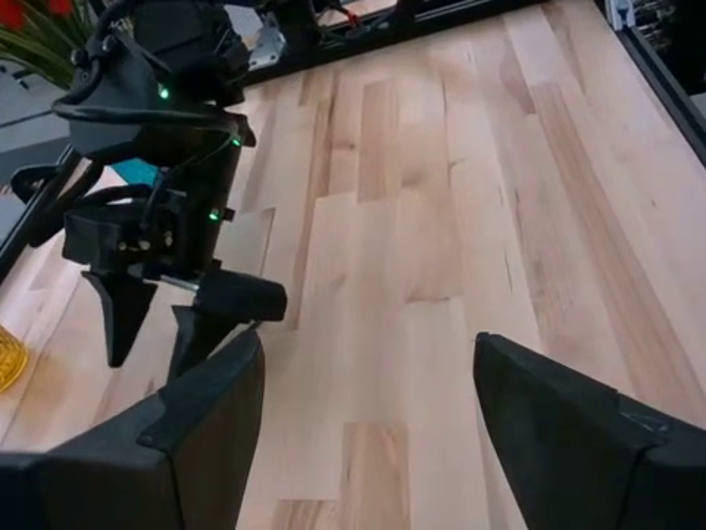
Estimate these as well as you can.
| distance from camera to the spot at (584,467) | 2.7 inches |
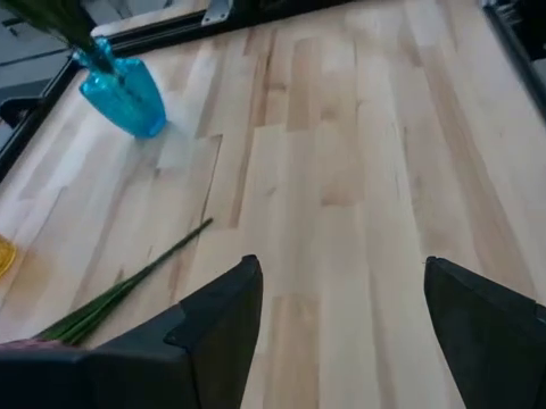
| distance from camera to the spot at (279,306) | 12.7 inches |
